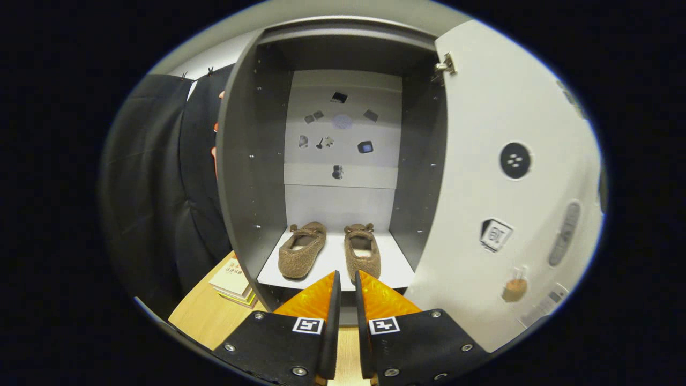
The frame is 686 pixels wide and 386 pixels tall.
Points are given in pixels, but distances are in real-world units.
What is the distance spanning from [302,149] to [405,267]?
1.497ft

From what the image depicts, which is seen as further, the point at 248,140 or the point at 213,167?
the point at 213,167

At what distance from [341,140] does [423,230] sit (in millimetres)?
355

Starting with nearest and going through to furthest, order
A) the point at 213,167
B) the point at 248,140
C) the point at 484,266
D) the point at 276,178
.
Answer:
1. the point at 484,266
2. the point at 248,140
3. the point at 276,178
4. the point at 213,167

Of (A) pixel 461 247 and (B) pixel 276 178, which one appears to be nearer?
(A) pixel 461 247

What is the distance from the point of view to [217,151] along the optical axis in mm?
199

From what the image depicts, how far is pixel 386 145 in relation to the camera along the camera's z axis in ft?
1.615

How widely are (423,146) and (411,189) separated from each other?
121 mm

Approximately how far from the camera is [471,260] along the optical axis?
0.517ft

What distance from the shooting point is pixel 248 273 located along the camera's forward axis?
0.276 metres

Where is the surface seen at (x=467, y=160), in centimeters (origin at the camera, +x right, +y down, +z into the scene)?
(15.1, -5.8, 18.2)

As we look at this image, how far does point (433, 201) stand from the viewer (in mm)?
288

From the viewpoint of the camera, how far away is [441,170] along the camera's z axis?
0.860 ft

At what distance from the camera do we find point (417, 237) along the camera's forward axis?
1.148ft

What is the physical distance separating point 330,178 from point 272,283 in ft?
1.176

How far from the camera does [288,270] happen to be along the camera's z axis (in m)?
0.285

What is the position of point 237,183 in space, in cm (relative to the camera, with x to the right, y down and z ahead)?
(-18.6, -3.2, 25.2)

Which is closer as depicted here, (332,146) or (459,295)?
(459,295)

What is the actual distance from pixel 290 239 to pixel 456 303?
33.9cm

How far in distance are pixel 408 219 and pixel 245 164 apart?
380 mm

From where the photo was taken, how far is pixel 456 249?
7.59 inches

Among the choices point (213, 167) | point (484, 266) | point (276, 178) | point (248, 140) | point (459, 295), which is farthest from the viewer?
point (213, 167)

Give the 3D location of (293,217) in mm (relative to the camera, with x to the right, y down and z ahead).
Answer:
(-175, 64, 546)
